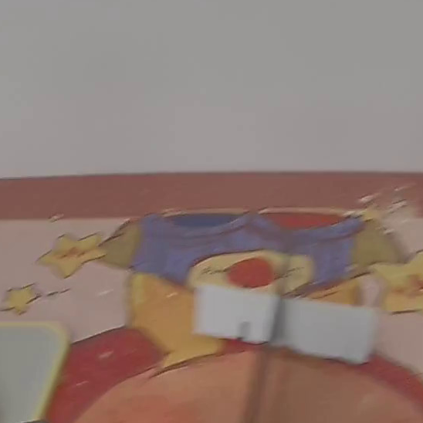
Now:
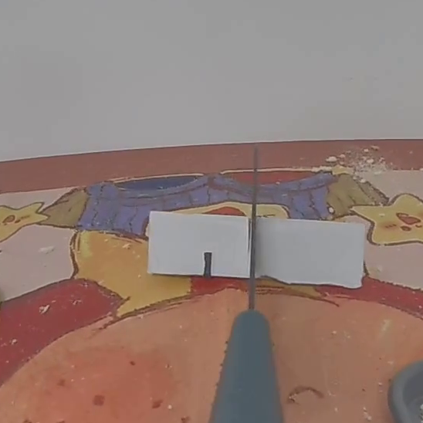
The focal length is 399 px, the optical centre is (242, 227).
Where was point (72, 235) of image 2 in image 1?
[127, 277]
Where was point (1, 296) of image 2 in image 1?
[70, 338]
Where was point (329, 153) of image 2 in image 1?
[364, 191]
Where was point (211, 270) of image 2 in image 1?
[244, 337]
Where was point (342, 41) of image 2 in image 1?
[382, 80]
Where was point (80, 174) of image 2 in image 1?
[133, 201]
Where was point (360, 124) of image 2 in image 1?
[397, 159]
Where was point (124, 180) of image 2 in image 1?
[172, 213]
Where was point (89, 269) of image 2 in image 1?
[141, 316]
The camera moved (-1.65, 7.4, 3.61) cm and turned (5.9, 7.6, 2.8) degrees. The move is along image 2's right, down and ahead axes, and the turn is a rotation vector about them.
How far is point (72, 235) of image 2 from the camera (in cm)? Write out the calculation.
Match in image 1: (127, 277)
Lens distortion: too large to triangulate
Depth by eye ≈ 26.4 cm
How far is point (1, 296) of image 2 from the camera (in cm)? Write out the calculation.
Match in image 1: (70, 338)
Lens distortion: too large to triangulate
Depth by eye ≈ 20.6 cm
